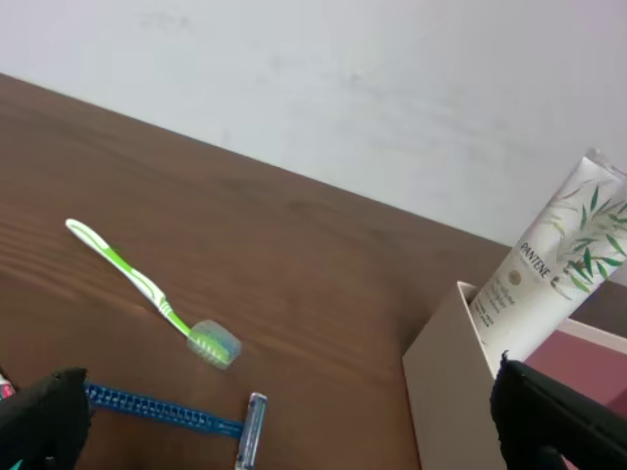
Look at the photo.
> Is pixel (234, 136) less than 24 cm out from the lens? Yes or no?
No.
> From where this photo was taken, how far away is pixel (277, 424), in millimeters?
Approximately 272 mm.
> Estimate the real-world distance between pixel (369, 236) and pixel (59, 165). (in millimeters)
Approximately 357 mm.
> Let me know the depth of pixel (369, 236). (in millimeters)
Approximately 534 mm.
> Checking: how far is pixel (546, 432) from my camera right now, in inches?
Approximately 3.1 in.
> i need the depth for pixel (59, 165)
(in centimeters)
Approximately 41.4 cm.
